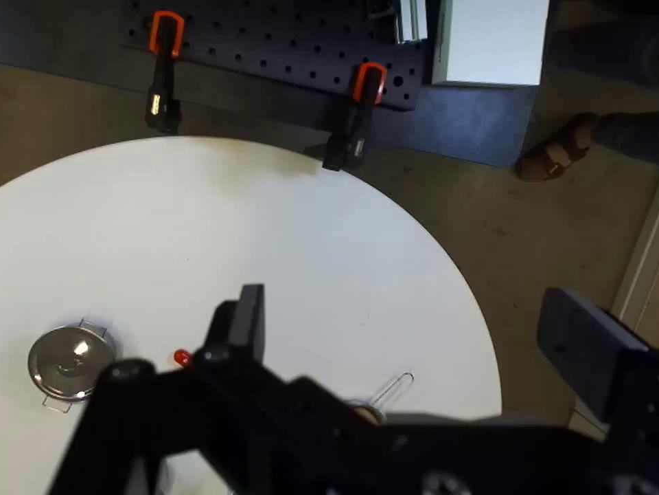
Prompt: The spot at [186, 321]: more than 50 cm from the lens or not?
Response: yep

Prompt: From this vantage point, how far off is the spot at [123, 344]?
Response: Looking through the camera, the spot at [123, 344] is about 65.3 cm away.

Prompt: Could you work out the distance between the spot at [558, 73] and the spot at [236, 56]?
Response: Going straight from the spot at [558, 73] to the spot at [236, 56] covers 126.2 cm.

Prompt: Estimate, in the real 3D scene, the distance from the spot at [438, 194] to the spot at [59, 289].
Response: The vector from the spot at [438, 194] to the spot at [59, 289] has a length of 114.1 cm.

Prompt: Quick one: depth of the spot at [59, 289]?
Response: The scene depth at the spot at [59, 289] is 62.8 cm.

Prompt: Estimate the real-world distance between the spot at [123, 344] and the spot at [543, 269].
Response: Taking depth into account, the spot at [123, 344] and the spot at [543, 269] are 136.9 cm apart.

Prompt: Range to the spot at [438, 194]?
Response: The camera sees the spot at [438, 194] at a depth of 152.7 cm.

